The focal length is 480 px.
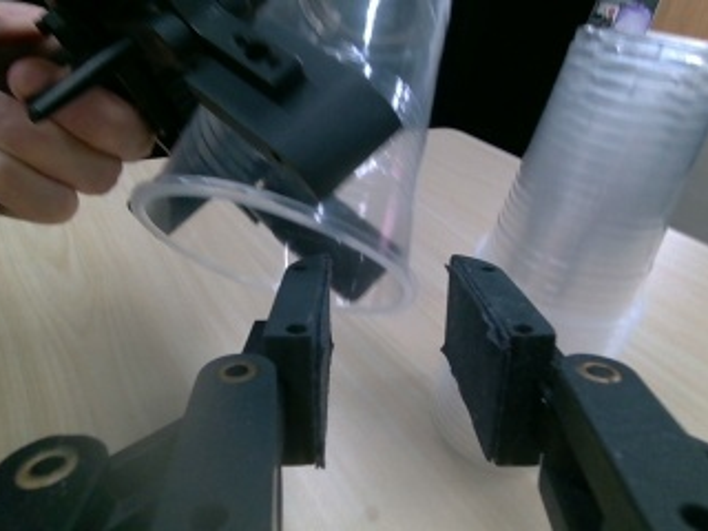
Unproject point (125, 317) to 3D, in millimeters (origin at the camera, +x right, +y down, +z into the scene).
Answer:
(-137, 31, 286)

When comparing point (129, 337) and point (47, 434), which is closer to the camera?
point (47, 434)

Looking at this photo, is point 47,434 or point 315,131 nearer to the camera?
point 315,131

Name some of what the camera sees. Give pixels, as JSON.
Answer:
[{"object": "held cup", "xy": [268, 237]}]

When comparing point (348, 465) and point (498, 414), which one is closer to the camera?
point (498, 414)

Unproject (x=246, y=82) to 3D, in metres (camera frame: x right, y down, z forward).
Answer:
(-0.022, -0.038, 0.099)

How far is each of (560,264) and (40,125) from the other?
0.180 m

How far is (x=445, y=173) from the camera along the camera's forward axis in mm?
548

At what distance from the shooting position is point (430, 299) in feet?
1.112

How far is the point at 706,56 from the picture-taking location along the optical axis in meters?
0.145

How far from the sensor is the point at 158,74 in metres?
0.147

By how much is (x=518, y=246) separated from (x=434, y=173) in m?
0.372

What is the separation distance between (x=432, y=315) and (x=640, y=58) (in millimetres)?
205

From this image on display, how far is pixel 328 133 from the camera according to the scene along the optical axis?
0.093 m

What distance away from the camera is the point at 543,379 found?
76mm

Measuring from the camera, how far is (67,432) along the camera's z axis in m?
0.218

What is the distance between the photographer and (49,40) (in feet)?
0.535

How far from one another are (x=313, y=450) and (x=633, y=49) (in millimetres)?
152
